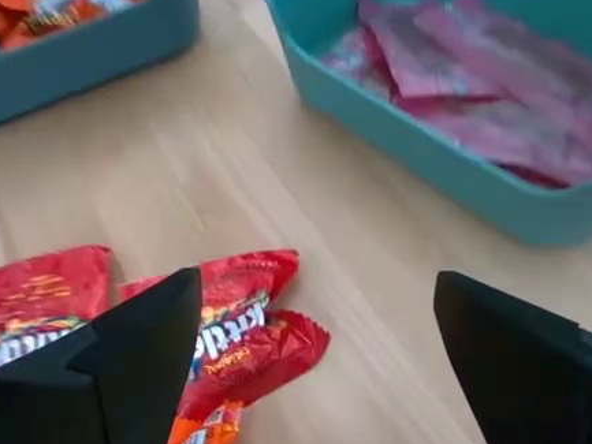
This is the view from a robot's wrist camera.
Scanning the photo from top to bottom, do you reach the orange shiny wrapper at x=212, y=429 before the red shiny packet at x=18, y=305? no
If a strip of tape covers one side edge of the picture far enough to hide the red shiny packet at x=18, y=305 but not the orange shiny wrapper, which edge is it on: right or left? left
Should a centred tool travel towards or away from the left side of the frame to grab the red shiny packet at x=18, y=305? towards
